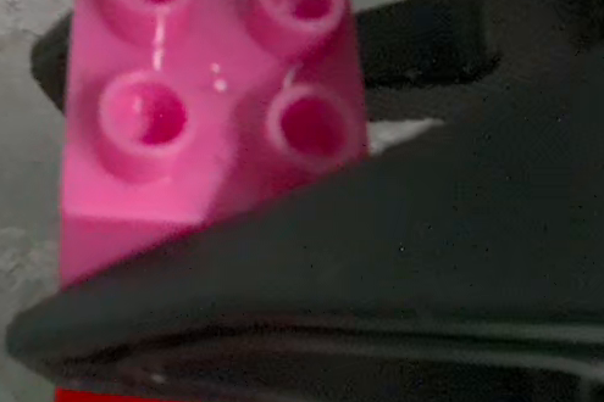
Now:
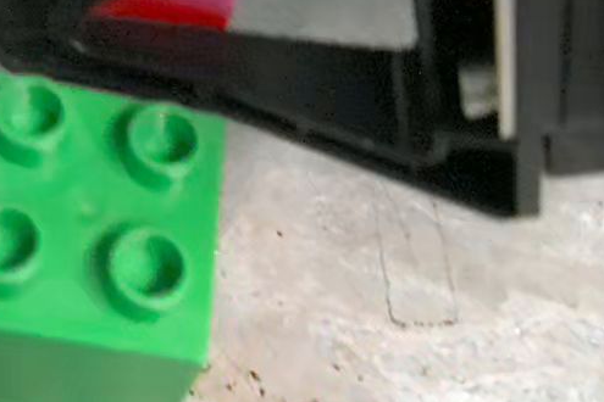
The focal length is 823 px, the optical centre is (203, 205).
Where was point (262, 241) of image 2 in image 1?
hidden
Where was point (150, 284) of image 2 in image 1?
moved
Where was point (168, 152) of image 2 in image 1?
moved
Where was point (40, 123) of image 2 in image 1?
moved
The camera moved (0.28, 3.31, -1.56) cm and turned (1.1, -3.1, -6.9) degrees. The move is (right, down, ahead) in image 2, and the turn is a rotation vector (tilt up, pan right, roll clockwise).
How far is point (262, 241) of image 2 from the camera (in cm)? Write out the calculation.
In image 1: hidden, so can't triangulate
Depth by eye ≈ 20.8 cm
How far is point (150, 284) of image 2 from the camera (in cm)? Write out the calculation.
In image 1: it moved, so can't triangulate
Depth by eye ≈ 9.3 cm
